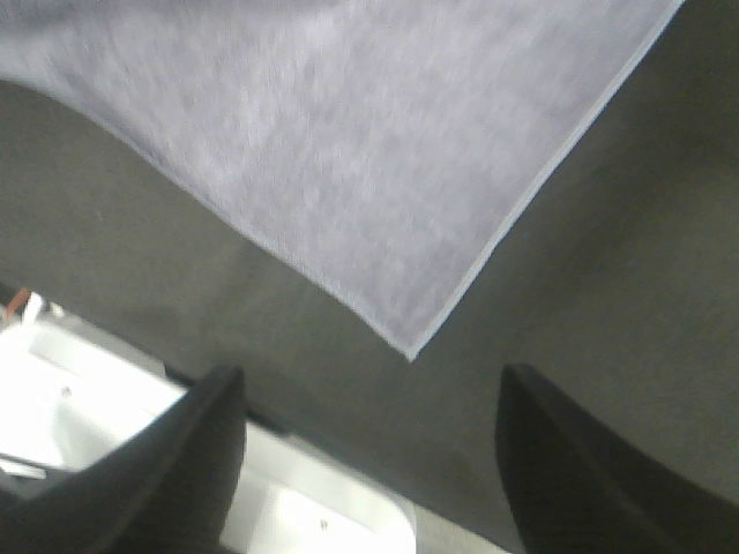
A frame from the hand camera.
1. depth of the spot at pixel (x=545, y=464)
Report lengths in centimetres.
9.7 cm
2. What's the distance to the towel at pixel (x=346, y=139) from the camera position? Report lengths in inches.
13.8 in
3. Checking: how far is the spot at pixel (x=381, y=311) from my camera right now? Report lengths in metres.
0.363 m
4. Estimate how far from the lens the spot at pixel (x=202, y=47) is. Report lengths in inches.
13.7 in
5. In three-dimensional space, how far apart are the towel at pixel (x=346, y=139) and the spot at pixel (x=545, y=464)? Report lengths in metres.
0.278 m
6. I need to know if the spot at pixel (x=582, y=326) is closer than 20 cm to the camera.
No
